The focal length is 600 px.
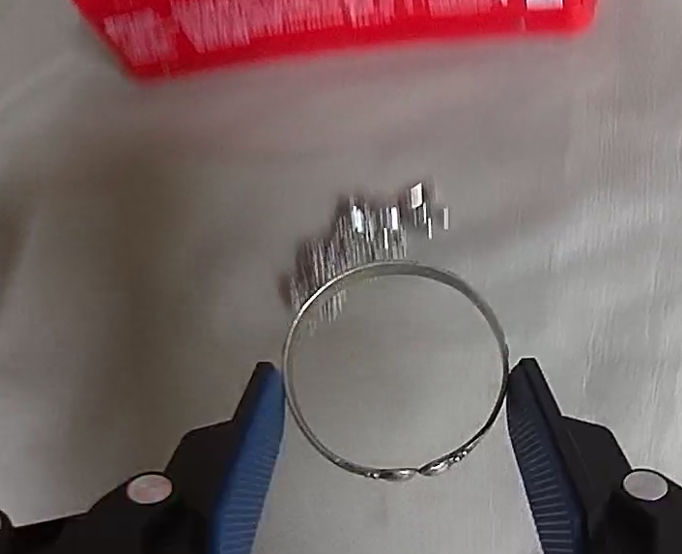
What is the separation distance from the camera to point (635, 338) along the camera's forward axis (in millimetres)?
169

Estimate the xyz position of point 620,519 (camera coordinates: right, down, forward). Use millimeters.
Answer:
(36, 33, 67)

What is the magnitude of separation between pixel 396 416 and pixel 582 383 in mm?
60

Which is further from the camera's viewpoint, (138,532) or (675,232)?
(675,232)

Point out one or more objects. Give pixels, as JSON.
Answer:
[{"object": "silver bangle", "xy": [395, 371]}]

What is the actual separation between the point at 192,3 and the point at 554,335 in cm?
20.7

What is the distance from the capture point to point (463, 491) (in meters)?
0.171

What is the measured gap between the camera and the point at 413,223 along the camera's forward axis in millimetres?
212

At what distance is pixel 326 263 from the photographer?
8.56 inches

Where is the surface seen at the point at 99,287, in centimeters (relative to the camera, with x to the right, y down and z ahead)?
(-10.9, 0.6, 25.3)

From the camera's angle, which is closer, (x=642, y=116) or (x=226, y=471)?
(x=226, y=471)

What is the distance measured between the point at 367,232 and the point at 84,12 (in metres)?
0.185

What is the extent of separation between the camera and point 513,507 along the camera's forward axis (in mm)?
164

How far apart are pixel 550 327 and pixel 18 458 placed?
231mm

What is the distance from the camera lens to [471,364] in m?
0.186

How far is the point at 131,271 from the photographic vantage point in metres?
0.251

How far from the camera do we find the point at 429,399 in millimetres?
186

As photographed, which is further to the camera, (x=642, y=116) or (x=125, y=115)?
(x=125, y=115)
